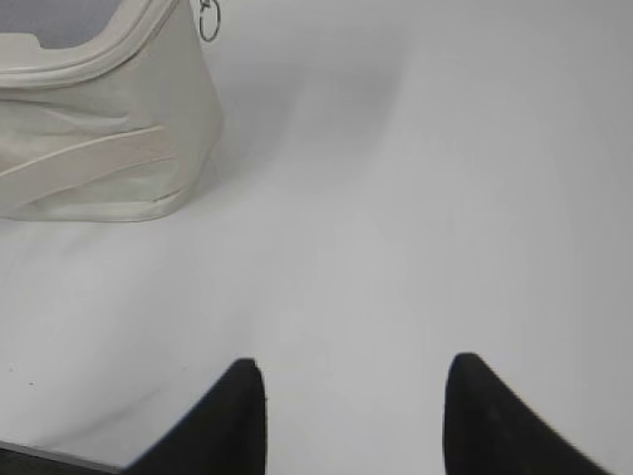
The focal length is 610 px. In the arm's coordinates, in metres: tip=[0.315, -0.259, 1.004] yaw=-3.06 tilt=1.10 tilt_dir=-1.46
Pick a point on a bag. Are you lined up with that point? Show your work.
Bag: at (86, 126)
Where the gripper would land if it went straight down: below the image
Error right in the image: about -0.172 m
Error up in the image: about 0.265 m
Image right, in the arm's axes = (cos(yaw), sin(yaw)) = (cos(-3.06), sin(-3.06)) = (-0.997, -0.082)
Image up, in the arm's axes = (-sin(yaw), cos(yaw)) = (0.082, -0.997)
Move = error right * image right + error up * image up = -0.172 * (-0.997, -0.082) + 0.265 * (0.082, -0.997) = (0.193, -0.250) m
Goal = tip + move = (0.315, -0.259) + (0.193, -0.250) = (0.508, -0.509) m
Length of the move = sqrt(0.193^2 + (-0.250)^2) = 0.316 m
Lined up (within 0.02 m)? 0.316 >= 0.02, so no
